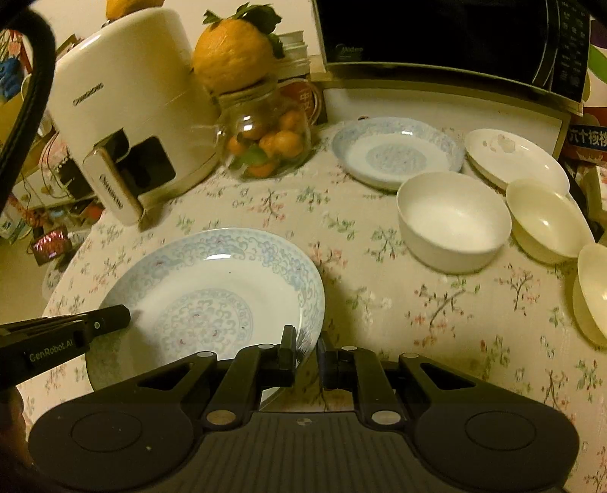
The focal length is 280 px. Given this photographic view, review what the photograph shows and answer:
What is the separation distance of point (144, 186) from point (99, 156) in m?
0.105

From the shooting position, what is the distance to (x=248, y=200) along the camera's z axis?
33.5 centimetres

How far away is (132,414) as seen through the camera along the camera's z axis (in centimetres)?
4.9

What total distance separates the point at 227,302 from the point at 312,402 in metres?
0.091

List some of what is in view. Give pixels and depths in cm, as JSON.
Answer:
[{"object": "smooth white bowl", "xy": [453, 220], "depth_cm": 25.6}]

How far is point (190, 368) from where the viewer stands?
3.06 inches

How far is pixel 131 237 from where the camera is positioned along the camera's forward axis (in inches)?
13.34

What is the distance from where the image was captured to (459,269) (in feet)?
0.690

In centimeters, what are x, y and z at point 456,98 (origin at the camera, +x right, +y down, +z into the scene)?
(25.1, -28.2, 35.8)

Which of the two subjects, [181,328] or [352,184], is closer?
[181,328]

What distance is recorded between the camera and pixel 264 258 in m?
0.192

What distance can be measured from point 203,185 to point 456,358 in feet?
1.242

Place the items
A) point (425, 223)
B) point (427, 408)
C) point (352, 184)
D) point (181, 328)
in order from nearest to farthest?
point (427, 408)
point (181, 328)
point (425, 223)
point (352, 184)

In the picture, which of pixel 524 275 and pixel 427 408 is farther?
pixel 524 275

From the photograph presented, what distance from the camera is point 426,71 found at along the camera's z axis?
1.213ft

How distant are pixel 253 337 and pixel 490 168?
1.234 ft

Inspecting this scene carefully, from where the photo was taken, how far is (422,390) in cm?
6.5

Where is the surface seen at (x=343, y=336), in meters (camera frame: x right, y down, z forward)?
(0.030, 0.054, 0.214)
